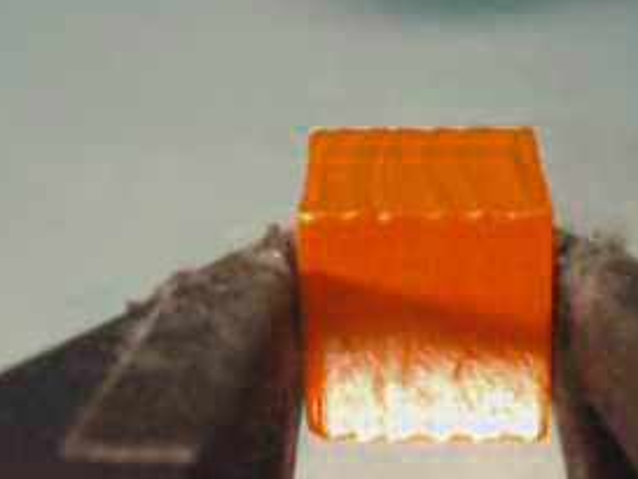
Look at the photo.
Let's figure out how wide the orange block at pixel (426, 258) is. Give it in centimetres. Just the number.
2.2
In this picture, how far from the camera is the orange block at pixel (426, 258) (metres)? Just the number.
0.132
